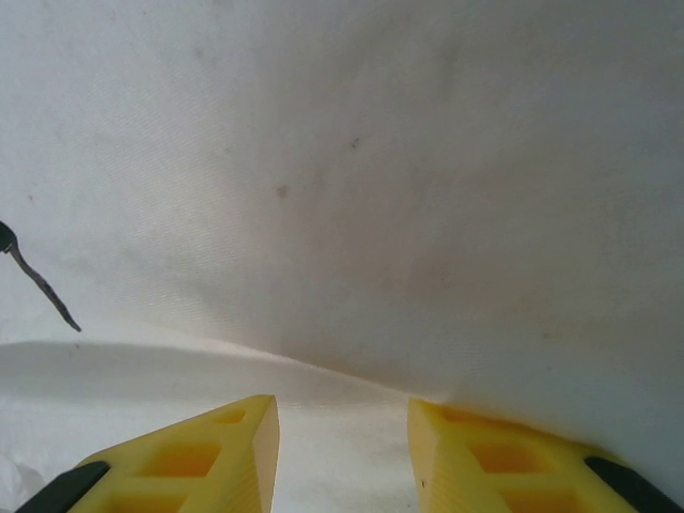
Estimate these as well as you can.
Of point (464, 190) and point (266, 247), the one in front from the camera's view is point (464, 190).
